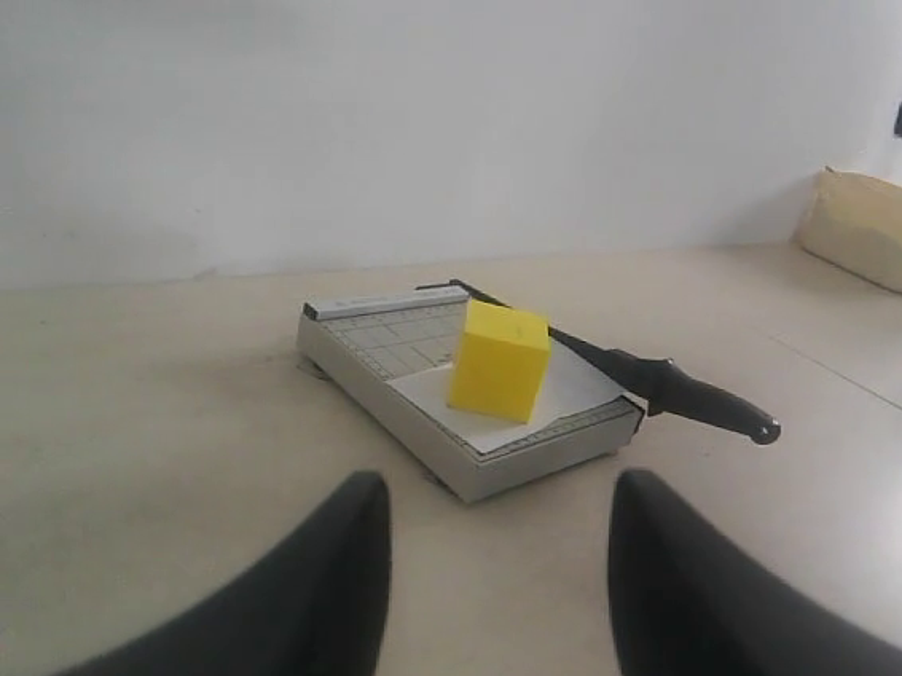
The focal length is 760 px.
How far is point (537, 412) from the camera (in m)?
0.566
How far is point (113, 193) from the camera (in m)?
0.617
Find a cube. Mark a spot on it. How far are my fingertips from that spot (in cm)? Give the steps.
Where the fingertips would meet: at (497, 527), depth ≈ 12.1 cm
Cube: at (499, 362), depth ≈ 52.5 cm
Forward = object depth - fingertip depth = 52.5 - 12.1 = 40.4 cm
Right of the fingertips ≈ 0.1 cm
Down from the fingertips ≈ -1.8 cm
Total distance = √(forward² + right² + down²) = √(40.4² + 0.1² + (-1.8)²) = 40.4 cm
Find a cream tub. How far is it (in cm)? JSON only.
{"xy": [885, 228], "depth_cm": 129.5}
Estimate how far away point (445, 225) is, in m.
0.866
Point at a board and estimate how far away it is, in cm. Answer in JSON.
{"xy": [383, 332], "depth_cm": 61.6}
